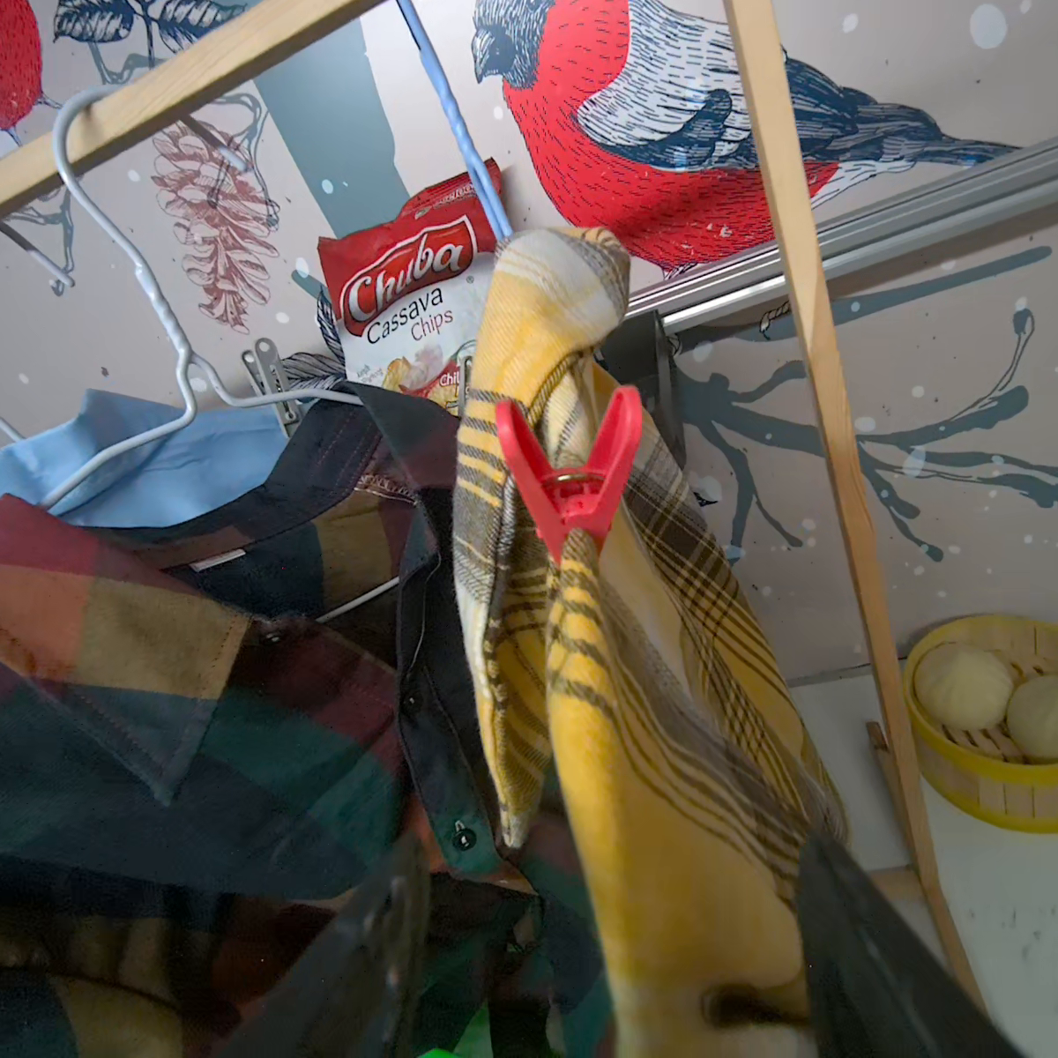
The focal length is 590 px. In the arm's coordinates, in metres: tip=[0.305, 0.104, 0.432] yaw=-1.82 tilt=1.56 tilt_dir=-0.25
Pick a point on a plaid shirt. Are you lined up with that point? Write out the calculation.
Plaid shirt: at (145, 762)
Where the gripper would land if lowered straight down: (613, 860)
Error right in the image ≈ -0.175 m
Error up in the image ≈ 0.083 m
Image right, in the arm's axes = (cos(yaw), sin(yaw)) = (cos(-1.82), sin(-1.82)) = (-0.247, -0.969)
Image up, in the arm's axes = (-sin(yaw), cos(yaw)) = (0.969, -0.247)
Move = error right × image right + error up × image up = -0.175 × (-0.247, -0.969) + 0.083 × (0.969, -0.247) = (0.124, 0.149) m
New position = tip + move = (0.305, 0.104) + (0.124, 0.149) = (0.429, 0.253) m
Length of the move = √(0.124² + 0.149²) = 0.194 m
Lined up (within 0.02 m)? 0.194 ≥ 0.02, so no
